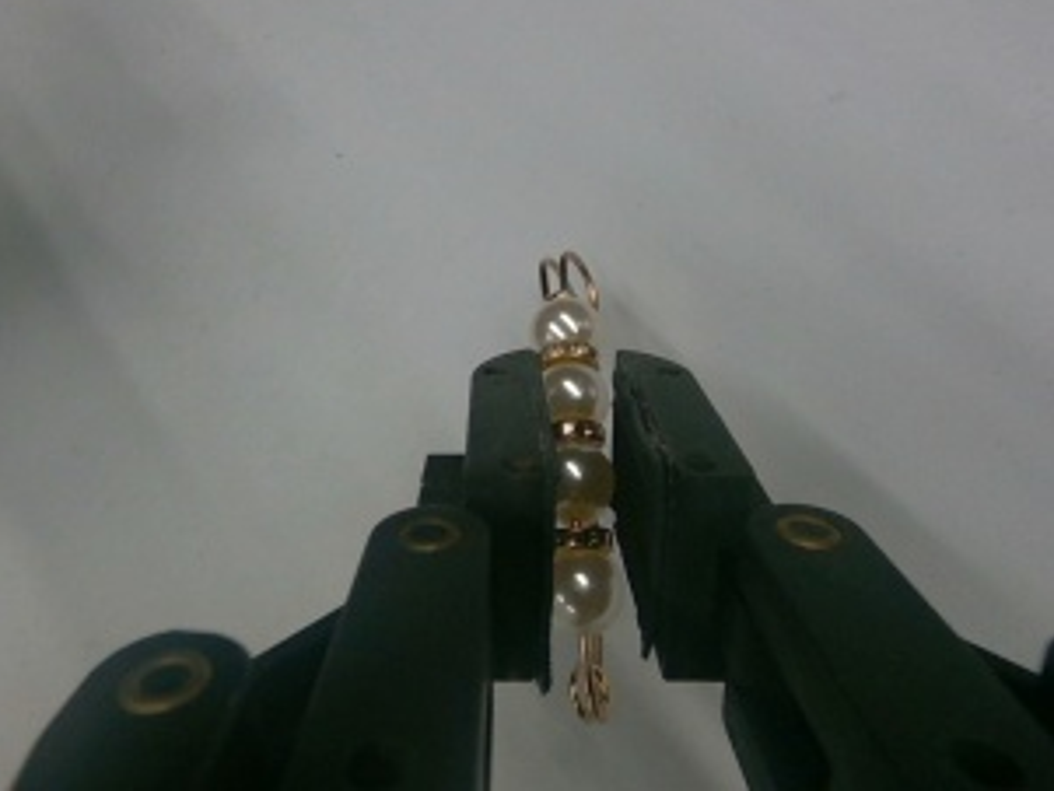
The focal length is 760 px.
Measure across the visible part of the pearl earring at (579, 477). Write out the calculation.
Physical span ≈ 8.1 cm
Edges: (562, 257), (598, 718)
Span in the image = sqrt((598 - 562)^2 + (718 - 257)^2) = 462 px
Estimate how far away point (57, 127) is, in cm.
20.5
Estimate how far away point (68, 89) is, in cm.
20.9
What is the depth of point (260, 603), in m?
0.15
